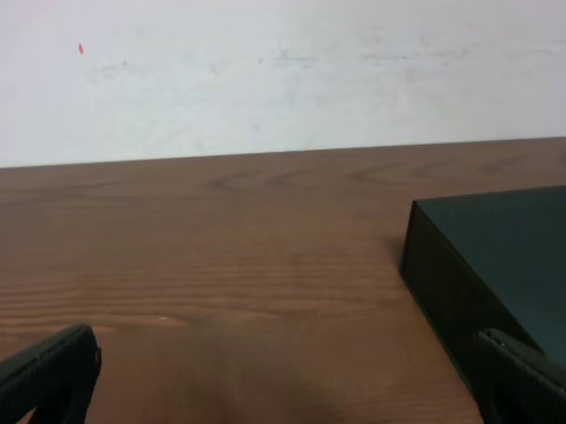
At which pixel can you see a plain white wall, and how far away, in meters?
(295, 71), 0.540 meters

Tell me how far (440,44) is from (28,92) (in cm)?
58.2

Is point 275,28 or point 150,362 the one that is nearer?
point 150,362

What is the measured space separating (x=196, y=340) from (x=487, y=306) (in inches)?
8.30

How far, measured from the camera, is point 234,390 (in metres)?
0.266

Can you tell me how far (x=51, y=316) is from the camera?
1.078 ft

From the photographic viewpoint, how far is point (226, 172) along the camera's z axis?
1.829 feet

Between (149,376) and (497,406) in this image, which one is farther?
(149,376)

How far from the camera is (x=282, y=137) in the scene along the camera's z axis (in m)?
0.591

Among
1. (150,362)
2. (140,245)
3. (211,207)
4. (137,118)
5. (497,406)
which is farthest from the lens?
(137,118)

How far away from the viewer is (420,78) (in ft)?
1.844

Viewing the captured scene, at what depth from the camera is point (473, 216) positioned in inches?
11.60

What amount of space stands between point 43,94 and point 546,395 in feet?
2.079

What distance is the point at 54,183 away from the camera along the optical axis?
544 mm

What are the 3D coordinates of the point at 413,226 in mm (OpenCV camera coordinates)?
(111, 12, 324)

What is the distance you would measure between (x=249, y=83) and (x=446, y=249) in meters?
0.380

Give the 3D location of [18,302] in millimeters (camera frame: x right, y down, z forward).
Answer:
(-238, 81, 343)

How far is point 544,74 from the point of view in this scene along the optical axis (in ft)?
1.898
